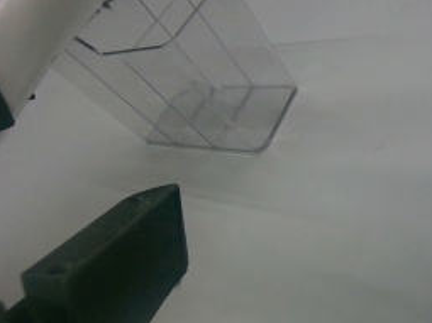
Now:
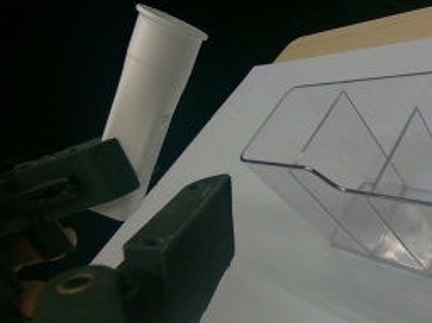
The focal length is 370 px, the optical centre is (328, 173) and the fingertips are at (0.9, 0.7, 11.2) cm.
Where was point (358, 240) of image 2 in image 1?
[166, 135]
